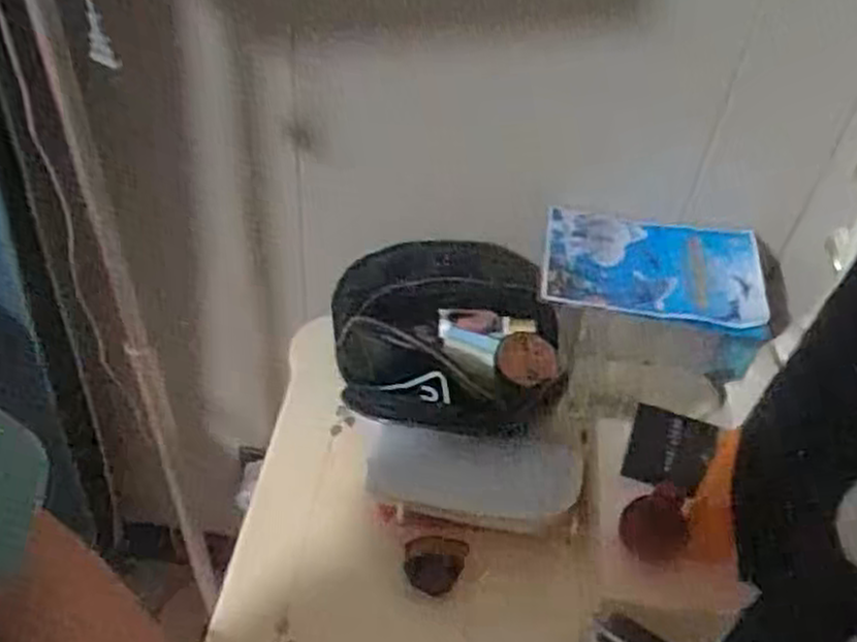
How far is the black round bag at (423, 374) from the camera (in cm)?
84.7
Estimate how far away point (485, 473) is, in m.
0.751
